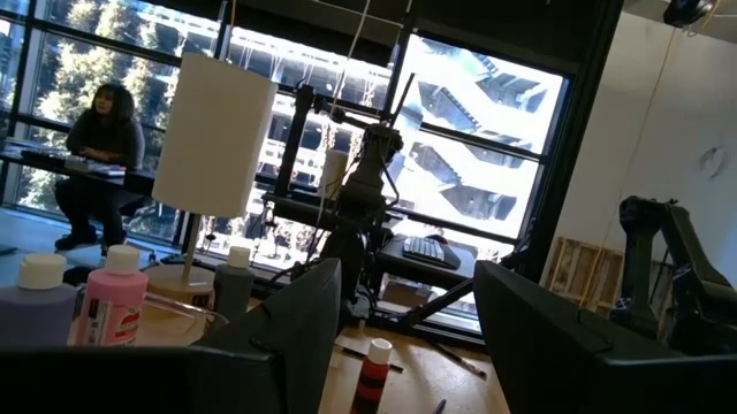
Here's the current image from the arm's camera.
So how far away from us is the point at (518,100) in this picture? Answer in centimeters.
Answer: 340 cm
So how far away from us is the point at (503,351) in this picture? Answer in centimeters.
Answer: 9 cm
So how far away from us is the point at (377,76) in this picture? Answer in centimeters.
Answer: 336 cm
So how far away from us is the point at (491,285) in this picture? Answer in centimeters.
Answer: 9 cm
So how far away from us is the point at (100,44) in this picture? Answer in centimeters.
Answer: 327 cm
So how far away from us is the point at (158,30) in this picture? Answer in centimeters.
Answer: 326 cm
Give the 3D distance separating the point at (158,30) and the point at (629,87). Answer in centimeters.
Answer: 408 cm
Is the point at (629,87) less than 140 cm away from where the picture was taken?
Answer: No
